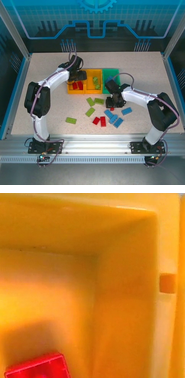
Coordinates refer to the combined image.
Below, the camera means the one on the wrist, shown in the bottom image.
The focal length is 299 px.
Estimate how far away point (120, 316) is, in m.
0.135
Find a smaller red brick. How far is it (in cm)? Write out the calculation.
Location: (40, 373)
Edge pixels: (4, 373), (69, 373)
Apparent span = 69 - 4 = 65 px
Physical span ≈ 3.4 cm
Depth = focal length · physical span / apparent span = 299 · 3.4 / 65 = 15.6 cm
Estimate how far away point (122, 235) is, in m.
0.135
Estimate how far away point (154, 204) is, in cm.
10.6
